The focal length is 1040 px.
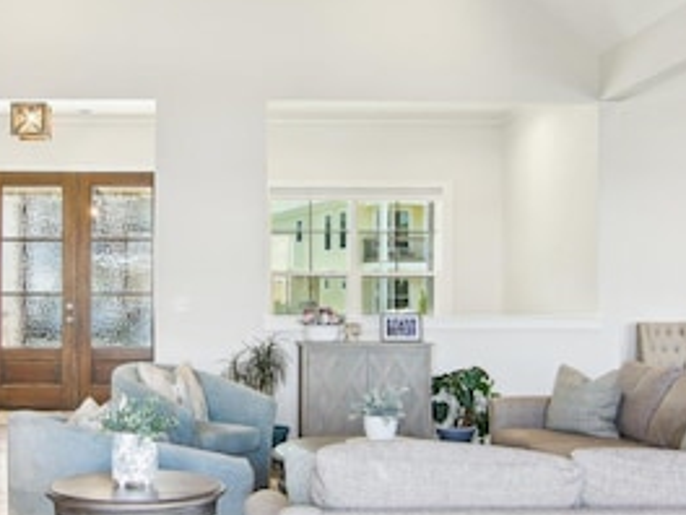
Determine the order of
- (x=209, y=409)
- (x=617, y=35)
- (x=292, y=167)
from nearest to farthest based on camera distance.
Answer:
1. (x=209, y=409)
2. (x=617, y=35)
3. (x=292, y=167)

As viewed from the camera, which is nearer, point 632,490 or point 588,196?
point 632,490

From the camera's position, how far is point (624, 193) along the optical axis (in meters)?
7.94

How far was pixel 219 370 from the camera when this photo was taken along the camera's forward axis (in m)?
7.35

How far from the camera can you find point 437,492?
263 centimetres

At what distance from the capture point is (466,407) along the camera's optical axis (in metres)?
7.44

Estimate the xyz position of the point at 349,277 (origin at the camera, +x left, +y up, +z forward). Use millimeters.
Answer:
(-42, -181, 9731)

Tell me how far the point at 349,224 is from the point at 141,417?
6539 mm

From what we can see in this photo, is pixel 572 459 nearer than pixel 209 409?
Yes

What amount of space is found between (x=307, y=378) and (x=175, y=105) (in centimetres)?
215

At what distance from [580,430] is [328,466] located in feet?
12.1

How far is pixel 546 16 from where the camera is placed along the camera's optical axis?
7.67m

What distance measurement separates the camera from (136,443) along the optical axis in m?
3.23

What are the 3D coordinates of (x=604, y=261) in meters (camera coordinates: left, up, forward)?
(-1.89, -0.03, 7.88)

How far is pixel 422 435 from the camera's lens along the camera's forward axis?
719 cm

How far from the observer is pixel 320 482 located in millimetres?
2590

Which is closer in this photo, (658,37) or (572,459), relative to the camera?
(572,459)

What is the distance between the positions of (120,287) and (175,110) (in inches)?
118

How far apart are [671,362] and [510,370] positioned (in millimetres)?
1142

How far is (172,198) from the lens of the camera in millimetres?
7351

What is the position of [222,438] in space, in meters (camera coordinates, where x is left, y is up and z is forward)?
(0.66, -0.98, 5.57)

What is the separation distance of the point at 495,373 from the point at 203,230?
7.72ft

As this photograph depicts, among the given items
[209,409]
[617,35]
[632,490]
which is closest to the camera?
[632,490]
